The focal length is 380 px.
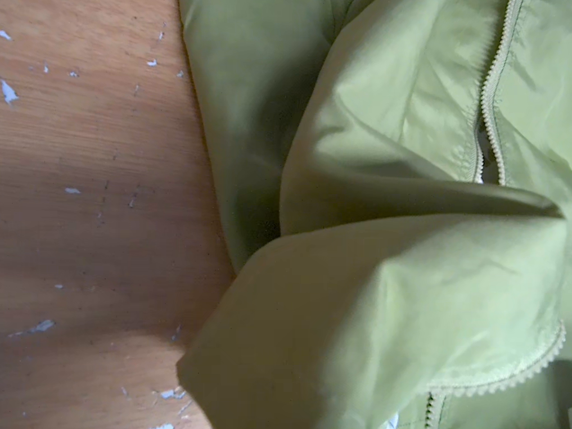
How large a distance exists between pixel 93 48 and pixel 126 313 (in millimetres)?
104

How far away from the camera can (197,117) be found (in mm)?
185

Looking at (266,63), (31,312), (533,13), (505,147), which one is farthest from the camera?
(533,13)

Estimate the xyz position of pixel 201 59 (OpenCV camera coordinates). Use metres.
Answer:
(-0.037, -0.064, 0.181)

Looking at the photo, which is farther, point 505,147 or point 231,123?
point 505,147

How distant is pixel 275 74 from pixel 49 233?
4.48 inches

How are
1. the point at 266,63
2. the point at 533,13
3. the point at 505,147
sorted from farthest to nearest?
the point at 533,13, the point at 505,147, the point at 266,63

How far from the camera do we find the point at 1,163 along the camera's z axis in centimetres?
14.8

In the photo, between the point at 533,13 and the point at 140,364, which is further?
the point at 533,13

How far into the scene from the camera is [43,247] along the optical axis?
0.147 metres

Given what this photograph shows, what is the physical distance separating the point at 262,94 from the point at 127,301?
0.102 m

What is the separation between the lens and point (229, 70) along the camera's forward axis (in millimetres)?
179

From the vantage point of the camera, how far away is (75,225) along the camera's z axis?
153 millimetres

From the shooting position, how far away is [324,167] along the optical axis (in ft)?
0.477

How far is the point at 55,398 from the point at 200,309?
0.185ft

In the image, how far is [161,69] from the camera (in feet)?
0.601

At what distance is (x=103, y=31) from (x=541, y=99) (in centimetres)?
27.3

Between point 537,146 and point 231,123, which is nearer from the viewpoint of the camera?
point 231,123

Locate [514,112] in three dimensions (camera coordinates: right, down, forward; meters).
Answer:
(0.160, -0.066, 0.252)

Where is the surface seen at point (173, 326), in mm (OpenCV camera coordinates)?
(-45, 44, 160)

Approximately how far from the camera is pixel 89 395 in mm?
142

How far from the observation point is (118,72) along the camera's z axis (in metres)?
0.174

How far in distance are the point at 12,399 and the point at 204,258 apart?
0.078m
